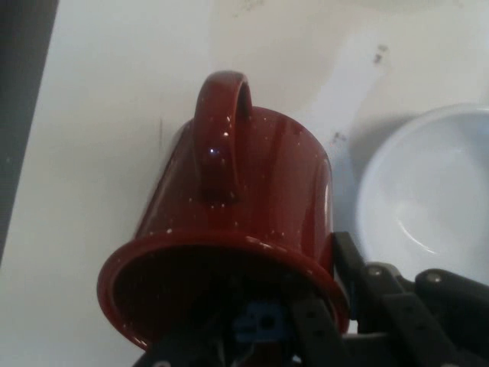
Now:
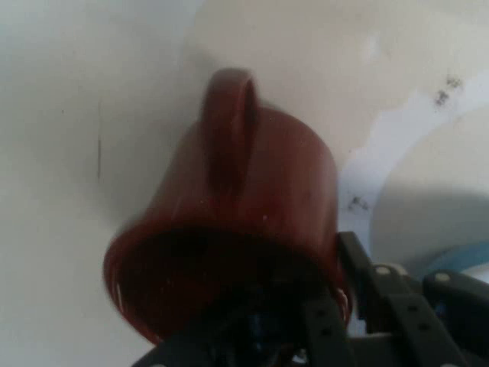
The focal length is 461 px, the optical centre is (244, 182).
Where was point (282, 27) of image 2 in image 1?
[276, 30]
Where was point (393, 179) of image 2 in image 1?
[358, 116]
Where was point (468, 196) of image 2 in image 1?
[408, 120]
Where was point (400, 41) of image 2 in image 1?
[347, 28]
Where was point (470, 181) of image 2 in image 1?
[407, 109]
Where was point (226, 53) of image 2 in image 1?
[243, 49]
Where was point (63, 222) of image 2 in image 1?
[134, 184]
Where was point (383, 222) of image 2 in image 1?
[357, 148]
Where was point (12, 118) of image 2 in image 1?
[102, 112]
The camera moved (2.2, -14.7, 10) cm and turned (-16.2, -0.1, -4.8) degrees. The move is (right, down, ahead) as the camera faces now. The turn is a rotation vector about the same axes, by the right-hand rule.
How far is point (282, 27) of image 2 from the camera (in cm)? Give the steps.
Same point in image 1: (276, 30)
Lens distortion: small
Without the rotation = (276, 30) rotated by (16.2, 0.1, 4.8) degrees = (302, -130)
Shift in y = -130 - 27 = -157 px
Pixels from centre = -130 - 182 = -312 px
Depth = (focal length * move down - pixels from centre * move ahead) / shift = (461 * (-14.7) - (-312) * 10) / (-157) = (-6776.7 - (-3120)) / (-157) = -3656.7 / (-157) = 23.3 cm
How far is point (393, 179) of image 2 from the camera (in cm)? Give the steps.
Same point in image 1: (358, 116)
Lens distortion: small
Without the rotation = (358, 116) rotated by (16.2, 0.1, 4.8) degrees = (380, -15)
Shift in y = -15 - 179 = -194 px
Pixels from centre = -15 - 182 = -197 px
Depth = (focal length * move down - pixels from centre * move ahead) / shift = (461 * (-14.7) - (-197) * 10) / (-194) = (-6776.7 - (-1970)) / (-194) = -4806.7 / (-194) = 24.8 cm
